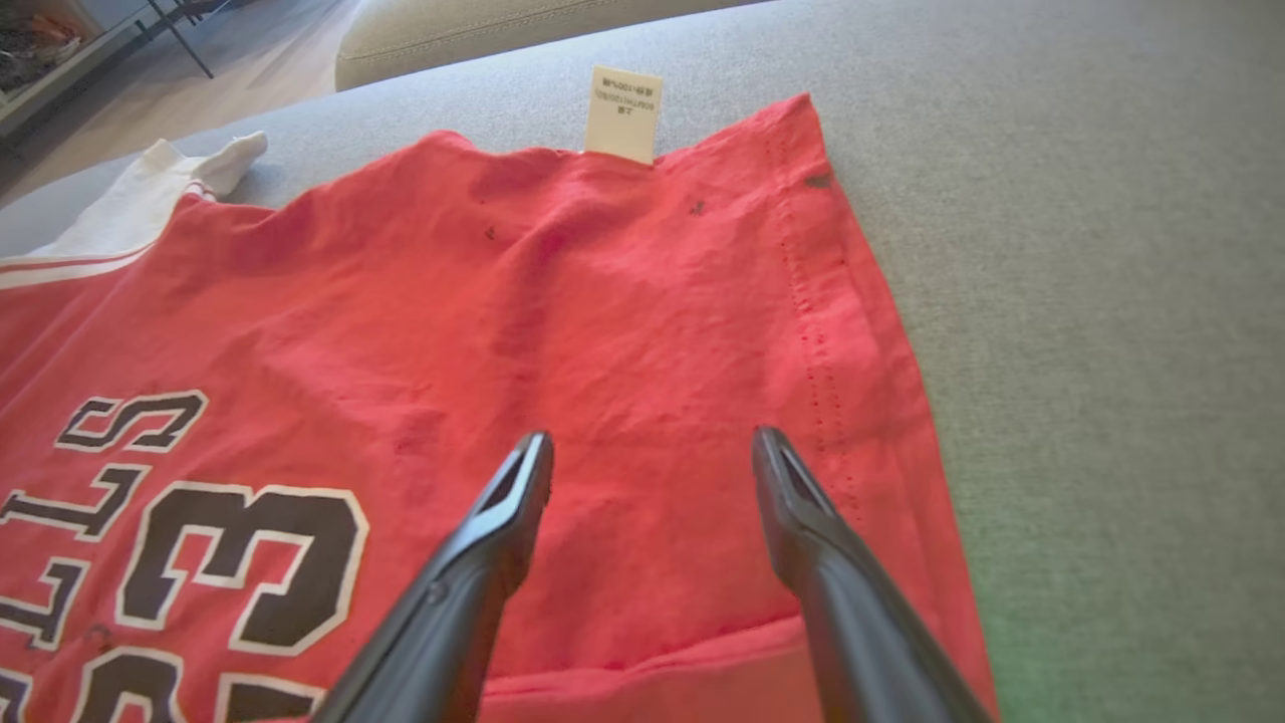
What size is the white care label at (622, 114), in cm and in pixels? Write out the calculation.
True span ≈ 2.4 cm
Edges: (589, 111), (658, 119)
Span in the image = √((658 - 589)² + (119 - 111)²) = 69 px
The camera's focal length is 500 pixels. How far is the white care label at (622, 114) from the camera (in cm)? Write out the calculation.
Distance from the camera = focal length · true span / span in the image = 500 · 2.4 / 69 = 17.4 cm
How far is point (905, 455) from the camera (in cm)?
11.4
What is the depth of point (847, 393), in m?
0.120
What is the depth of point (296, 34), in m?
1.696
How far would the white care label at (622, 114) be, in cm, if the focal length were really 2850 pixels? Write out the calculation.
Distance from the camera = focal length · true span / span in the image = 2850 · 2.4 / 69 = 99.1 cm
